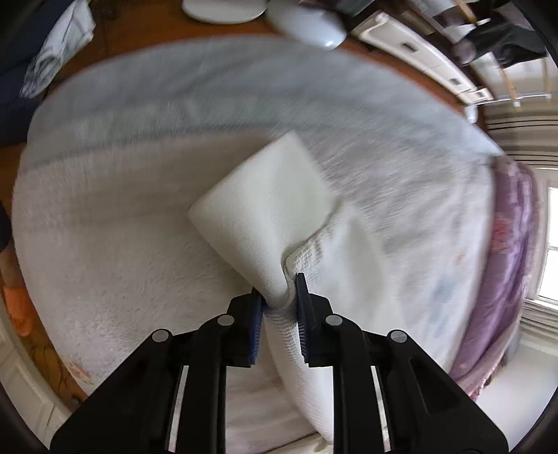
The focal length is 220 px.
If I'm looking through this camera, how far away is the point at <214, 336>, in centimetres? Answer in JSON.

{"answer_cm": 6.9}

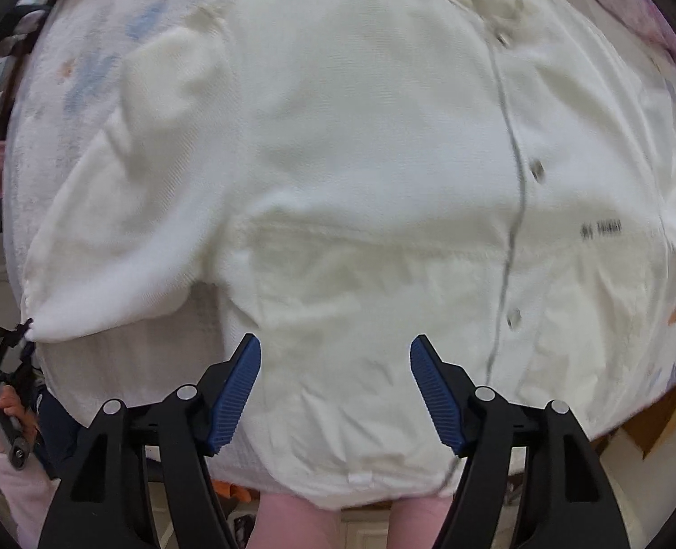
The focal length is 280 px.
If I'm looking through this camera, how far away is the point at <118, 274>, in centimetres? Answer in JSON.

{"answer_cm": 19.4}

